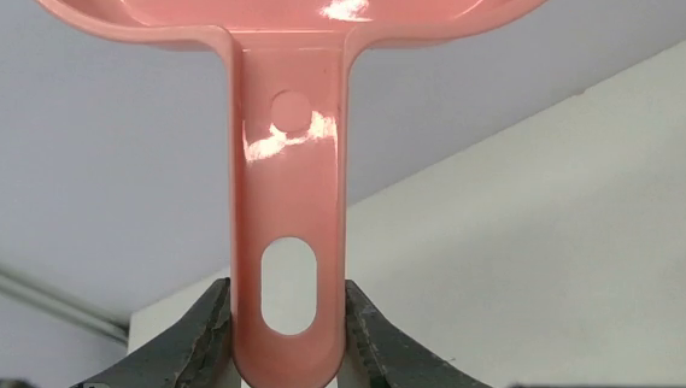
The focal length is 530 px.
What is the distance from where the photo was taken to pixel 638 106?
57.9cm

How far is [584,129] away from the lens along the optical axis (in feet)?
1.963

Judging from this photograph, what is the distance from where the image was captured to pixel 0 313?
0.689 metres

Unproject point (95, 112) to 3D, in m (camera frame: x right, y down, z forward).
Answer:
(-0.268, -0.088, 0.550)

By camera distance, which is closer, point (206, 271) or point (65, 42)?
point (65, 42)

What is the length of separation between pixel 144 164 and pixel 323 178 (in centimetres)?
54.1

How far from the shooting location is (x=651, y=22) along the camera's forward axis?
1.860 feet

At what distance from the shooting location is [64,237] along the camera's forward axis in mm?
672

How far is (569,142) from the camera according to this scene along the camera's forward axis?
23.51 inches

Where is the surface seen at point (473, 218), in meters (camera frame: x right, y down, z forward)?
(0.145, 0.029, 0.605)

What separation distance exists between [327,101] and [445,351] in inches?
18.34

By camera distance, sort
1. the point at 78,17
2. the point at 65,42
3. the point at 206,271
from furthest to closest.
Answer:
the point at 206,271 → the point at 65,42 → the point at 78,17

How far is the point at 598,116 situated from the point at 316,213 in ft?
1.848

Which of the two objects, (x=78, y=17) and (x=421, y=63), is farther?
(x=421, y=63)

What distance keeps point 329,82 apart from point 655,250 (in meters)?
0.472

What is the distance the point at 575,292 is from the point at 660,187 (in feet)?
0.421

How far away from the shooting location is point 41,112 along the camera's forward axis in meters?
0.538

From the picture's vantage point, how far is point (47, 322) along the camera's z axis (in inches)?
29.02

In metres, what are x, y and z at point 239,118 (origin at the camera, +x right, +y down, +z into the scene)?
(-0.023, -0.016, 0.115)

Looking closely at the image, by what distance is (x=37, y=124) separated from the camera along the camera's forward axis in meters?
0.548

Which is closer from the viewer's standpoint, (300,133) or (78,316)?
(300,133)

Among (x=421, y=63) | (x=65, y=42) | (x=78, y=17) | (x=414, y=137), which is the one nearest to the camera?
(x=78, y=17)

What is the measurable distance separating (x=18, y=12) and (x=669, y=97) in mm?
641
